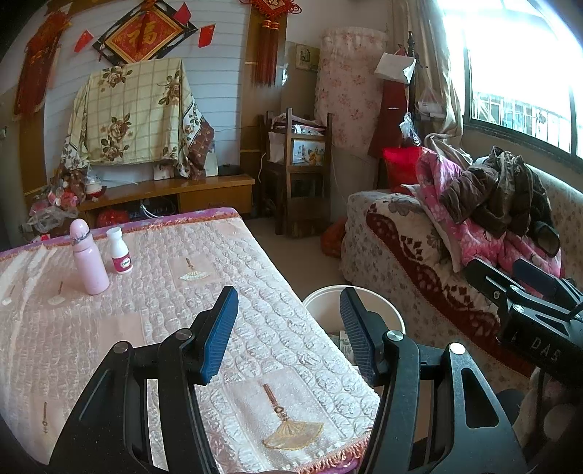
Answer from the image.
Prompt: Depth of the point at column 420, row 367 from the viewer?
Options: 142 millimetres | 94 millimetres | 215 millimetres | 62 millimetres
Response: 62 millimetres

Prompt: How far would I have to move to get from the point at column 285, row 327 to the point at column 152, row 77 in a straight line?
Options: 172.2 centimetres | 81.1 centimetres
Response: 172.2 centimetres

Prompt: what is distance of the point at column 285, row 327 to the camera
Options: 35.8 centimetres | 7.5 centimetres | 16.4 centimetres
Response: 35.8 centimetres

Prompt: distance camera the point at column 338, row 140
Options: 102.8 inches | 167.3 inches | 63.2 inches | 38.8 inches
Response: 63.2 inches

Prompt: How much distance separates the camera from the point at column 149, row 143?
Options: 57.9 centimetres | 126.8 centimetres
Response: 126.8 centimetres

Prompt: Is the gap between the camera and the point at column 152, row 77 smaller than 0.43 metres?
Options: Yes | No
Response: No

